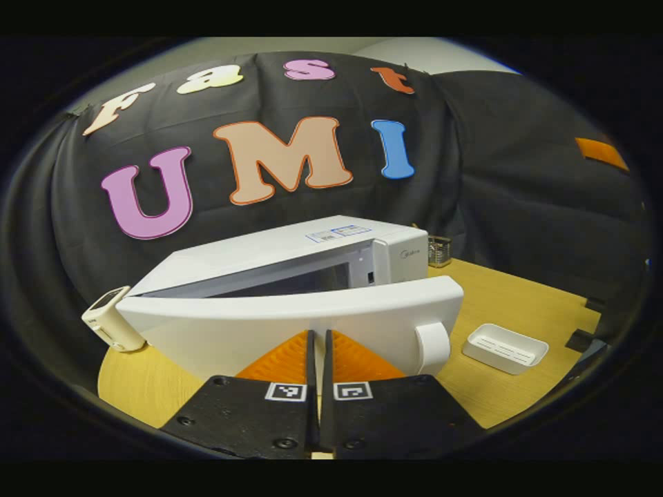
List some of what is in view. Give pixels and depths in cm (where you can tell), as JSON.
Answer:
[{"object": "empty white tray", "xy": [505, 345]}, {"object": "white toaster", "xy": [110, 321]}, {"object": "handle", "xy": [431, 345], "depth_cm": 13.0}, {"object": "wooden table", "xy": [514, 304]}, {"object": "white microwave", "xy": [286, 248]}]

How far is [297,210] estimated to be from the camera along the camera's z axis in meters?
0.590

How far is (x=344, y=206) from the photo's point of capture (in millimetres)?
652

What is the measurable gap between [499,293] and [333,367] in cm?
52.3

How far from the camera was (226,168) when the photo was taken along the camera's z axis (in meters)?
0.476

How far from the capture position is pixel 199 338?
0.455 feet

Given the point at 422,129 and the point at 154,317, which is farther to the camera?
the point at 422,129

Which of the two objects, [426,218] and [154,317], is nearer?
[154,317]

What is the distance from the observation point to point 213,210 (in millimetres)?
496

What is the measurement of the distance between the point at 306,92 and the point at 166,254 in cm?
66.4

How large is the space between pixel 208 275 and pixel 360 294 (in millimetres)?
179

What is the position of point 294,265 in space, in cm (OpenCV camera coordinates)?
(-4.3, 2.3, 25.6)

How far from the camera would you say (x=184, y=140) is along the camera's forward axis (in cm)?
40.5

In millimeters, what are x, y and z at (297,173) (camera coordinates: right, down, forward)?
(-89, -228, 553)

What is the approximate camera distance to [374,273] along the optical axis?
30.0cm

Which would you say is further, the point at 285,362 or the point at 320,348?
the point at 320,348

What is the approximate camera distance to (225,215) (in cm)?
51.3

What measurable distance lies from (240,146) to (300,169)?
0.580 feet
